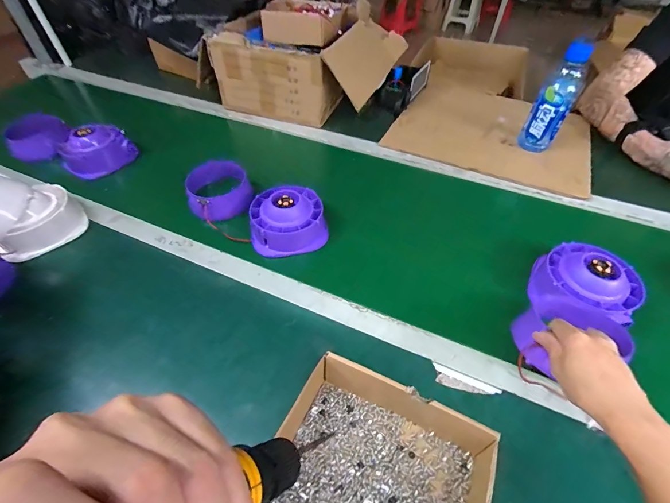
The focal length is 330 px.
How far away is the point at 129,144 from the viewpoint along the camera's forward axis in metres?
0.772

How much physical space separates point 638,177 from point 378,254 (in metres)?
0.639

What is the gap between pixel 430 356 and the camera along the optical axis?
17.50 inches

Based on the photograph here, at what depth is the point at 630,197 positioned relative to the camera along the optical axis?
31.21 inches

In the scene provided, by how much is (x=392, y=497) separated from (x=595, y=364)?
0.801ft

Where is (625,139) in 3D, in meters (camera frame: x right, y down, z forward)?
(0.653, -0.252, 0.741)

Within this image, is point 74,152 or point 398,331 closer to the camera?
point 398,331

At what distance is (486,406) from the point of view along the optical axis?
1.343 feet

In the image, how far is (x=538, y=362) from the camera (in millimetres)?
416

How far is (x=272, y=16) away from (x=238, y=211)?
0.550 meters

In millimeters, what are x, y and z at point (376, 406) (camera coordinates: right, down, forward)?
(50, 189, 400)

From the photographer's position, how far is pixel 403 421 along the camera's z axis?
0.391m

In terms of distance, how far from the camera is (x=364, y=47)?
2.728 feet

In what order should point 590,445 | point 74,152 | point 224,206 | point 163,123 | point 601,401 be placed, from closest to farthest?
1. point 601,401
2. point 590,445
3. point 224,206
4. point 74,152
5. point 163,123

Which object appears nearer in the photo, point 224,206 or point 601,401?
point 601,401

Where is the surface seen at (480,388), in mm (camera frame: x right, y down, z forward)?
(186, 175, 421)

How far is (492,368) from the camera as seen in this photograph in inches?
17.17

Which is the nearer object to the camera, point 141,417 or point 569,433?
point 141,417

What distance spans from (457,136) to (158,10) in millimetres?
841

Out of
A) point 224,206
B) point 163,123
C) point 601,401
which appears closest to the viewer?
point 601,401

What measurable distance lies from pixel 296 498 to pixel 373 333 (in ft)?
0.678

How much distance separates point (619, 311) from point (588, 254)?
0.089m

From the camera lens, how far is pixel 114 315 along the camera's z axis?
0.604 meters
